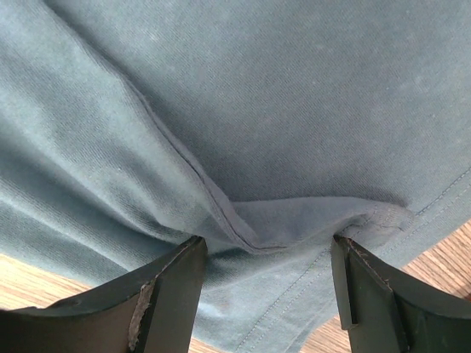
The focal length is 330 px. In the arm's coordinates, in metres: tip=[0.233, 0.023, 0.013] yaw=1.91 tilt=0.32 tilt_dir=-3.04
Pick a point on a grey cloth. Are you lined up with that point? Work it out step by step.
Grey cloth: at (264, 128)
Where the gripper would land: (267, 243)
Offset right in the image ≈ -0.001 m
Offset up in the image ≈ 0.053 m
Image right, in the arm's axes = (cos(yaw), sin(yaw)) = (cos(1.91), sin(1.91)) = (-0.333, 0.943)
Image up, in the arm's axes = (-sin(yaw), cos(yaw)) = (-0.943, -0.333)
Move = offset right * image right + offset up * image up = -0.001 * (-0.333, 0.943) + 0.053 * (-0.943, -0.333) = (-0.050, -0.019) m
Target = tip + move = (0.233, 0.023) + (-0.050, -0.019) = (0.183, 0.004) m
Distance to move = sqrt((-0.050)^2 + (-0.019)^2) = 0.053 m
Lined up (within 0.02 m)? 0.053 >= 0.02, so no
